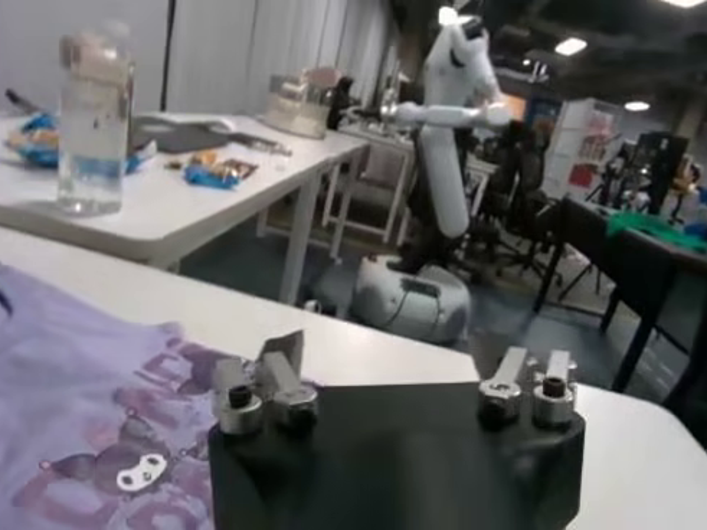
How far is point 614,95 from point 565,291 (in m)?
4.693

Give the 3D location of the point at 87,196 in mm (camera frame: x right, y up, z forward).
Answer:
(-316, 81, 599)

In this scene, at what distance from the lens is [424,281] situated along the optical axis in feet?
7.321

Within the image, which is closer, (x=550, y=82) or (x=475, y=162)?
(x=475, y=162)

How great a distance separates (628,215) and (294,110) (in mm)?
1719

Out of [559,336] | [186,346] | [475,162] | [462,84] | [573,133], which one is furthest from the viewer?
[573,133]

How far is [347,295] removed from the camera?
2579 millimetres

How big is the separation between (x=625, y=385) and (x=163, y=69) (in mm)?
2952

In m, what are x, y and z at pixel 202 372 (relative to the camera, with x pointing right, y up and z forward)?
(-0.098, -0.070, 0.321)

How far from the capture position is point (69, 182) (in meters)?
0.591

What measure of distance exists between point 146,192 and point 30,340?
1.586 ft

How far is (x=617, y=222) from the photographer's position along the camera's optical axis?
213.0 cm

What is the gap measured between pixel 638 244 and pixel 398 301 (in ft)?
3.432

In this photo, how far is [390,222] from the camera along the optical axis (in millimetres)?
3739

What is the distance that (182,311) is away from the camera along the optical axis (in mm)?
437

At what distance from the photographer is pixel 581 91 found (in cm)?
666.1

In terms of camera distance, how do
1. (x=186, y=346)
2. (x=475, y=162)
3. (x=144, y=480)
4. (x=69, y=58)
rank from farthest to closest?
(x=475, y=162) > (x=69, y=58) > (x=186, y=346) > (x=144, y=480)

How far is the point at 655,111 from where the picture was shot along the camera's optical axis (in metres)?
6.422

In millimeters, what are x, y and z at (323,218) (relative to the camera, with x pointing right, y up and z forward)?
(-227, 366, 3806)

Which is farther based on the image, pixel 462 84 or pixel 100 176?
pixel 462 84

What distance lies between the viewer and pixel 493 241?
341.9 centimetres

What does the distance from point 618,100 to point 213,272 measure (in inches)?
256.02

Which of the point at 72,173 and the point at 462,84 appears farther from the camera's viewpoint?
the point at 462,84
